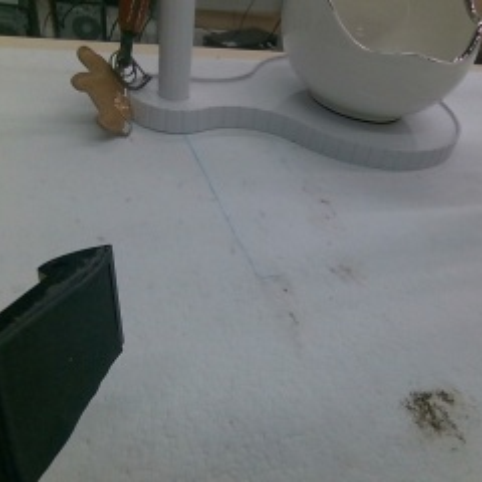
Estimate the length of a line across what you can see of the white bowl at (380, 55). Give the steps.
Actual size ≈ 11.7 cm
Opposite edges: (290, 61), (472, 61)
Size in pixels = 472 - 290 = 182 px
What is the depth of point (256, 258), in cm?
20.6
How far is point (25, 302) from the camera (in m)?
0.067
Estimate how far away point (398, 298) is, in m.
0.205
